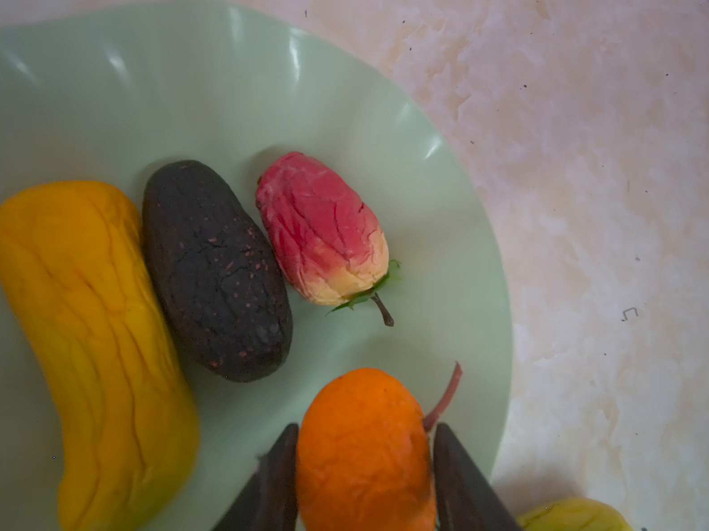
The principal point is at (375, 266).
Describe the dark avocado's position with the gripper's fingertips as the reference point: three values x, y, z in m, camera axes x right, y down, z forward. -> [-0.055, -0.048, 0.018]
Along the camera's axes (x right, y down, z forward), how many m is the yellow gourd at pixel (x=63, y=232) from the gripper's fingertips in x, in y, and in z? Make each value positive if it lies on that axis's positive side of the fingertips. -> [-0.102, -0.062, 0.008]
